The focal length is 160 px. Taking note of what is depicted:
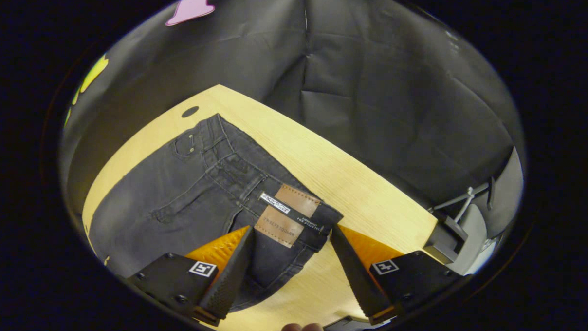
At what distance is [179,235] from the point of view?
0.14m

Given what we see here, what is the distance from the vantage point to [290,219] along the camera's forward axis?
0.15m

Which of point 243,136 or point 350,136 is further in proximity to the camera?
point 350,136

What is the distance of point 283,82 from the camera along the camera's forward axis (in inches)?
22.92

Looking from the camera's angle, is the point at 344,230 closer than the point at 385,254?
No

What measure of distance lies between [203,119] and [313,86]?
581 millimetres

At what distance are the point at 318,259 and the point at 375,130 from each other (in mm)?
794

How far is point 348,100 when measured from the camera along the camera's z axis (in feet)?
2.20

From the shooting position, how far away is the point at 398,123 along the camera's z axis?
62.1 centimetres

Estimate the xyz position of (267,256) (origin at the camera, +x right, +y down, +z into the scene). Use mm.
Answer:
(-25, 100, 127)

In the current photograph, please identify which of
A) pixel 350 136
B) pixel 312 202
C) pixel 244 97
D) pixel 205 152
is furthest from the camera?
pixel 350 136

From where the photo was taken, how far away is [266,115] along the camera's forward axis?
0.28 m

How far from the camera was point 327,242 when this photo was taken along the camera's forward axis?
0.14 meters

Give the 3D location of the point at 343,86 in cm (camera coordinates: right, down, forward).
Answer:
(23.3, -41.6, 61.8)

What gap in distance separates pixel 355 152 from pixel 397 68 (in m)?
0.62

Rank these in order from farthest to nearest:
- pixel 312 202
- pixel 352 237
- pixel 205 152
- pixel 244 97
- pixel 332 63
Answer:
pixel 332 63
pixel 244 97
pixel 205 152
pixel 312 202
pixel 352 237

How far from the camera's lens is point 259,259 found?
0.12 m

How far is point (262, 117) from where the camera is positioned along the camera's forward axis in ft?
0.90

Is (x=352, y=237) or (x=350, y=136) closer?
(x=352, y=237)

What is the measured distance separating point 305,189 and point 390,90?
666 millimetres

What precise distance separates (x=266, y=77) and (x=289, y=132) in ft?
1.46

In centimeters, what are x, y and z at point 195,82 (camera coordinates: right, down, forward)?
(-32.4, -31.3, 37.2)

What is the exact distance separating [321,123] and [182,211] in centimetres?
81.9
